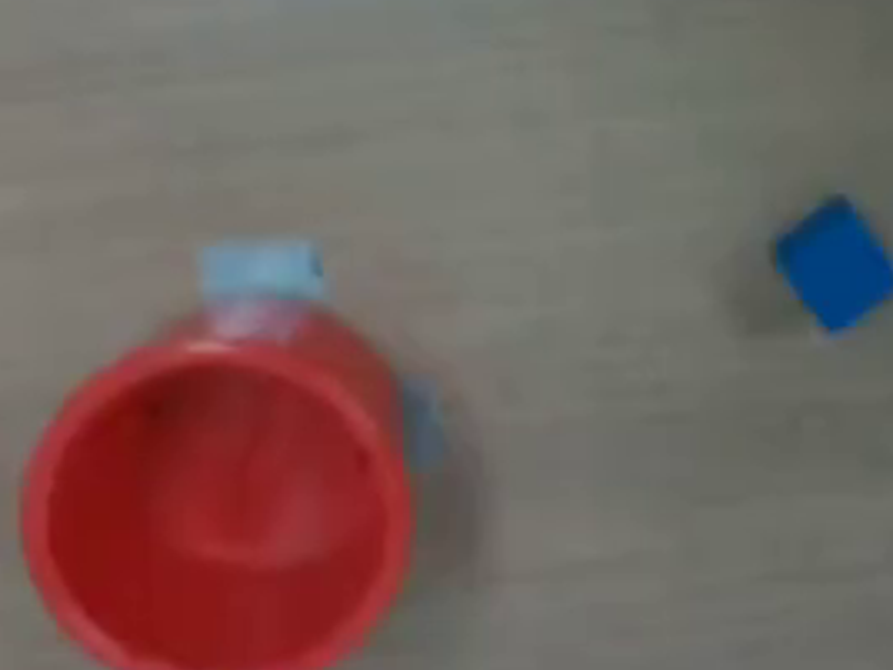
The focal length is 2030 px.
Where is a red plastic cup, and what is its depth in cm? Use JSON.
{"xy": [218, 501], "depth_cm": 57.5}
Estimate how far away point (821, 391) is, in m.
0.580
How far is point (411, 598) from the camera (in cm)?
59.0
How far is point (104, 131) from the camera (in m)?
0.560
